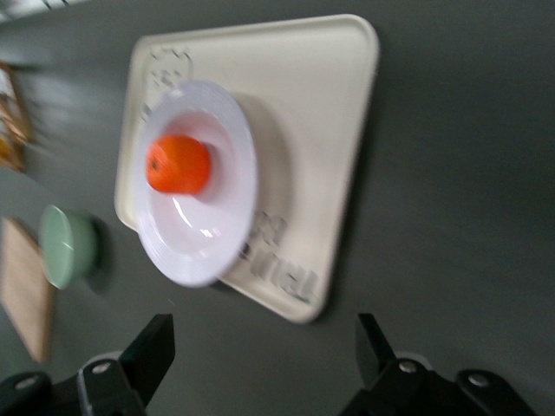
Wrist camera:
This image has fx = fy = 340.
**Question:** Is the plate seen at [238, 164] further back in the scene than point [525, 313]?
A: No
B: Yes
**Answer:** B

**Question:** Is point [395, 178] further back in the scene than the tray seen at [321, 104]?
A: No
B: Yes
**Answer:** A

**Question:** Is point [470, 87] further back in the scene than point [303, 131]?
A: No
B: Yes
**Answer:** A

**Question:** Is point [9, 137] further back in the scene than point [341, 189]?
A: Yes
B: No
**Answer:** A

